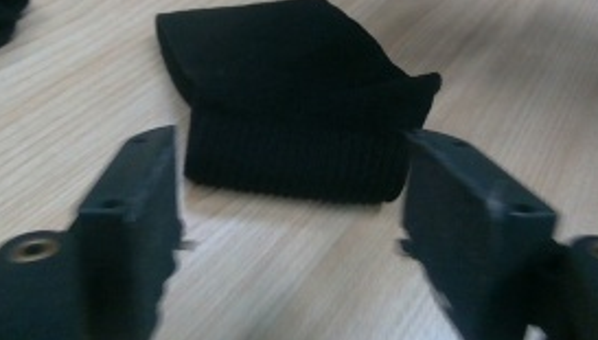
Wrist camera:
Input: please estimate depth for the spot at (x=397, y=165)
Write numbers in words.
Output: Seventeen centimetres.
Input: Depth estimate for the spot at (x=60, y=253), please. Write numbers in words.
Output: Six centimetres.
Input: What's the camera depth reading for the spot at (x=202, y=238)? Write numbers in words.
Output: Fifteen centimetres.
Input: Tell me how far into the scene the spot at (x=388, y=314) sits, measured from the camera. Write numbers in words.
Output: Fifteen centimetres.
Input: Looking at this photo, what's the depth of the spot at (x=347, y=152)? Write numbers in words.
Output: Seventeen centimetres.
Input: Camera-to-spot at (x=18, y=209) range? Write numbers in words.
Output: Fifteen centimetres.
